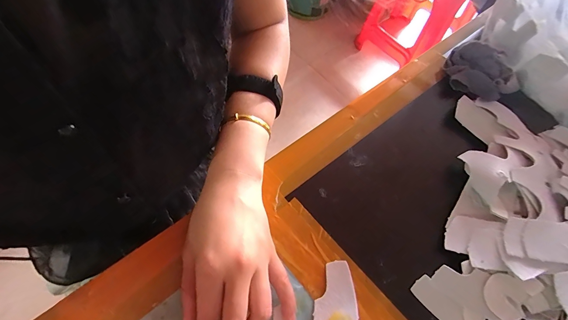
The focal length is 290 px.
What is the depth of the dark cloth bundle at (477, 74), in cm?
37.2
